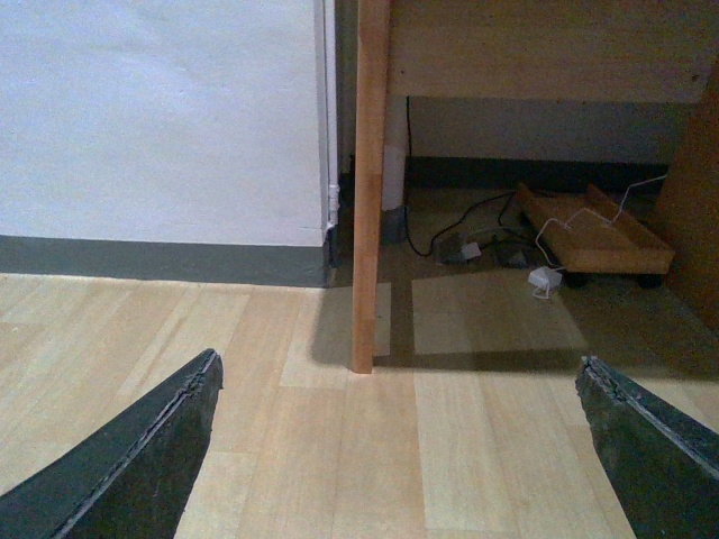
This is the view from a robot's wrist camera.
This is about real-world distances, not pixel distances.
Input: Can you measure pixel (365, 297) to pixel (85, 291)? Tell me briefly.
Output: Around 28.7 inches.
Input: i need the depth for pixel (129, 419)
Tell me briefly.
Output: About 3.0 inches.
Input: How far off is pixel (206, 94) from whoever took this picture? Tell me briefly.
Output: The camera is 33.4 inches from pixel (206, 94).
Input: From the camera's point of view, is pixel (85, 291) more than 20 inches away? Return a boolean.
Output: True
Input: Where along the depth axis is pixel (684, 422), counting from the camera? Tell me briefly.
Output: I'd estimate 3.0 inches.
